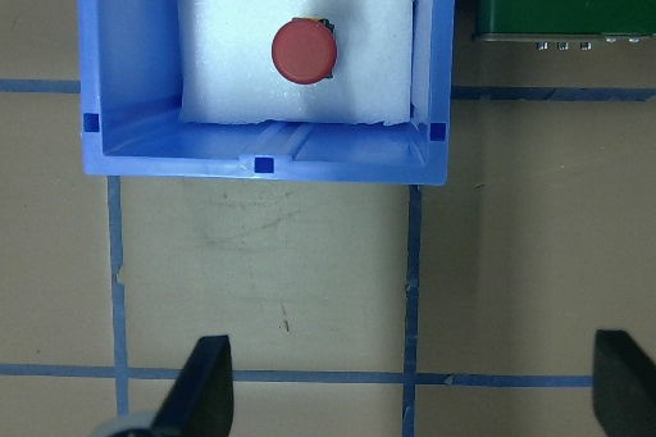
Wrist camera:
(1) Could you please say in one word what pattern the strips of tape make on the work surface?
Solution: Grid
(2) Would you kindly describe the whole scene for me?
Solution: A blue plastic bin lined with white foam sits on a brown surface marked with crossing lines of blue tape, and a round red button rests on the foam. Part of a green object with metal fittings shows at the top right. Two dark gripper fingers are visible near the bottom of the view.
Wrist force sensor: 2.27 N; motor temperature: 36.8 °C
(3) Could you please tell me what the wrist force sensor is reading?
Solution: The wrist force sensor is reading 2.27 N.
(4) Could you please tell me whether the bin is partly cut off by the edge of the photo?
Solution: Yes, at the top edge.
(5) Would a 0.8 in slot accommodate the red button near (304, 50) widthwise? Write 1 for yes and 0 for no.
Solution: 0
